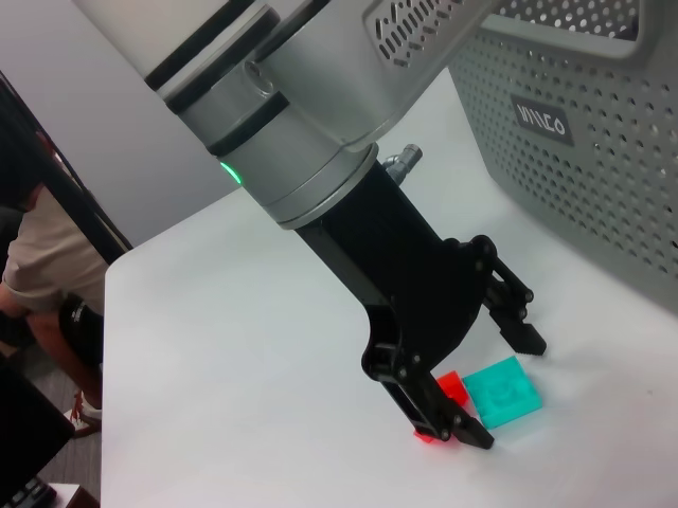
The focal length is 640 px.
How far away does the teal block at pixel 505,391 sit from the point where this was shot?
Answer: 337 mm.
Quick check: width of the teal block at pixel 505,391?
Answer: 32 mm.
